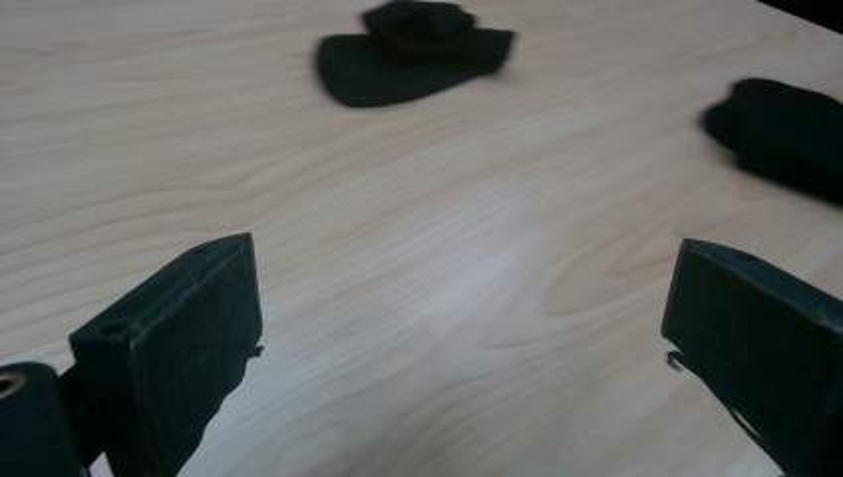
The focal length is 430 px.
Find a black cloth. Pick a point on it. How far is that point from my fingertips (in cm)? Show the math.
Where the fingertips would meet: pixel (458, 267), depth ≈ 11.4 cm
Black cloth: pixel (426, 50), depth ≈ 26.9 cm
Ahead = object depth − fingertip depth = 26.9 − 11.4 = 15.5 cm
Right of the fingertips ≈ -0.7 cm
Down from the fingertips ≈ -12.5 cm
Total distance = √(ahead² + right² + down²) = √(15.5² + (-0.7)² + (-12.5)²) = 19.9 cm
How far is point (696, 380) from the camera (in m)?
0.152
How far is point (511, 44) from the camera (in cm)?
27.5
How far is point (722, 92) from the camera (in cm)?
31.5
